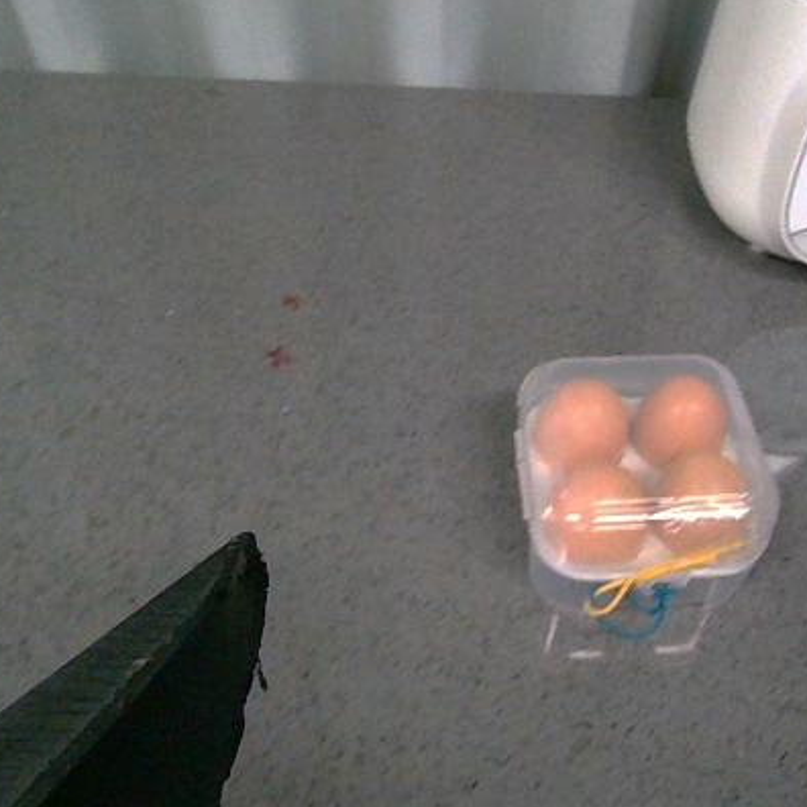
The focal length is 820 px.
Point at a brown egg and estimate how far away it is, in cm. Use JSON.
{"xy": [679, 418], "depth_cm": 35.0}
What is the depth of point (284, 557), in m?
0.349
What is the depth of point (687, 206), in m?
0.588
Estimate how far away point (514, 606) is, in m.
0.342
